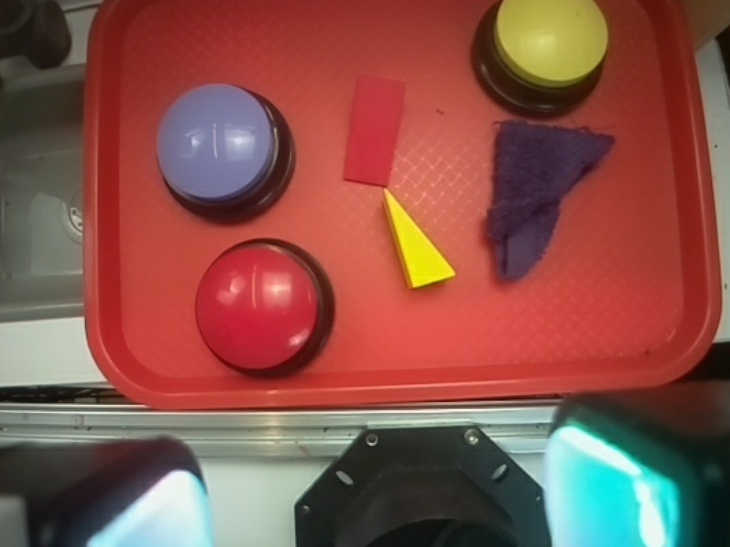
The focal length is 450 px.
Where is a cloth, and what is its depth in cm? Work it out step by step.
Location: (536, 189)
Edges: (542, 256), (556, 126)
Apparent span = sqrt((556 - 542)^2 + (256 - 126)^2) = 131 px
Real span: about 8.5 cm
Depth = focal length * real span / apparent span = 450 * 8.5 / 131 = 29.2 cm
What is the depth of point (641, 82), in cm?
30.3
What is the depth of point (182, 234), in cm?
29.4
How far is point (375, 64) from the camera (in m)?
0.298
